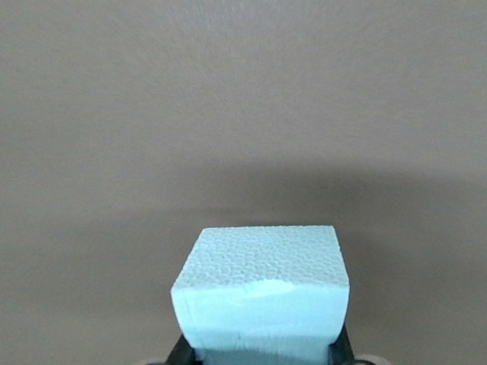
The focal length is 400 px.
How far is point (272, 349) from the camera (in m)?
0.123
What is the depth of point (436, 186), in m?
0.228
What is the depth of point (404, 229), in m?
0.235
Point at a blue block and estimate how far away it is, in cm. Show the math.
Pixel: (261, 292)
Endpoints: (184, 335), (340, 330)
Apparent size = √((340 - 184)² + (335 - 330)²) = 156 px
Real size ≈ 4.8 cm
Depth = focal length × real size / apparent size = 400 × 4.8 / 156 = 12.3 cm
